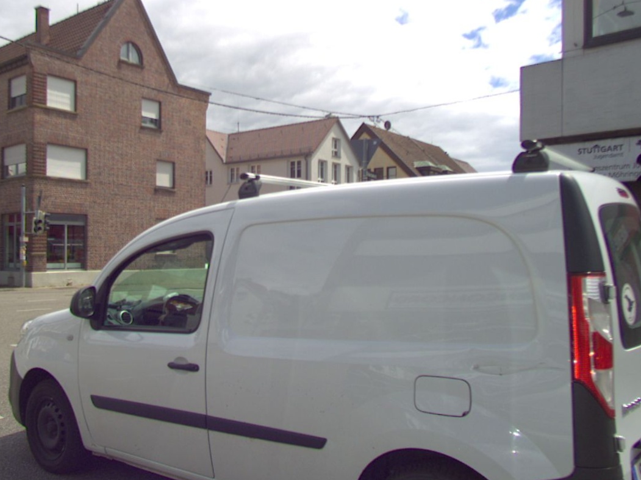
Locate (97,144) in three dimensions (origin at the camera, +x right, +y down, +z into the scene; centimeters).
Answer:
(-1027, -427, 2673)

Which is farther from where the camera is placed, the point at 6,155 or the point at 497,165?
the point at 6,155

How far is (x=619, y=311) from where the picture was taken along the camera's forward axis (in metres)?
2.14

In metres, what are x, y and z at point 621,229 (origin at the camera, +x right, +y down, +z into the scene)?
(0.98, -0.03, 2.20)

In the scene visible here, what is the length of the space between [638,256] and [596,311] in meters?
0.21

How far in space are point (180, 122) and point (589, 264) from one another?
101 feet

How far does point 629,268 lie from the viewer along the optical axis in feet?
7.07

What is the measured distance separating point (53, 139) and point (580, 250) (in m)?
26.1

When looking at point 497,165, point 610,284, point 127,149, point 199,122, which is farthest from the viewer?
point 199,122

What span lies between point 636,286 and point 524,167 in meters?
0.56

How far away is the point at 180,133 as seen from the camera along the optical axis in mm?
31333

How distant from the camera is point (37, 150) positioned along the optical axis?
24191 mm

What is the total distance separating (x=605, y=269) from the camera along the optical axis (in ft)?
7.17

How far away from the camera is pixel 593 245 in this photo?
2.24 m

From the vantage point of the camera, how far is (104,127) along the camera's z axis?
27175 mm

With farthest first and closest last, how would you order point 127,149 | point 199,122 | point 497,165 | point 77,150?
point 199,122 > point 127,149 > point 77,150 > point 497,165

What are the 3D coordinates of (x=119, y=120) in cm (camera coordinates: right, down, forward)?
(-958, -553, 2792)

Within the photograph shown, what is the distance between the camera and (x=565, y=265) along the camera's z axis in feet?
7.37

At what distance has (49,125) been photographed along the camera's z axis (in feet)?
81.1

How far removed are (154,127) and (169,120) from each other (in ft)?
2.76

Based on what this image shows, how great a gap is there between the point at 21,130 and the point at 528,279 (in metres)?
26.5

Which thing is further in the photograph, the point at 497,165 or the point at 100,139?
the point at 100,139

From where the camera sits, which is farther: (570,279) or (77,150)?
(77,150)
